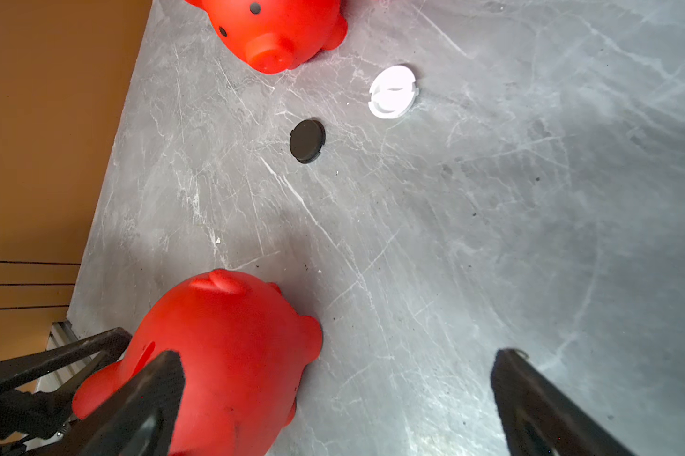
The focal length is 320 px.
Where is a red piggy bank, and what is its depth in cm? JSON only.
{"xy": [245, 343], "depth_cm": 16.8}
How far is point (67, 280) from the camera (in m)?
0.586
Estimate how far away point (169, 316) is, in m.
0.169
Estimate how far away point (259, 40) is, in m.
0.224
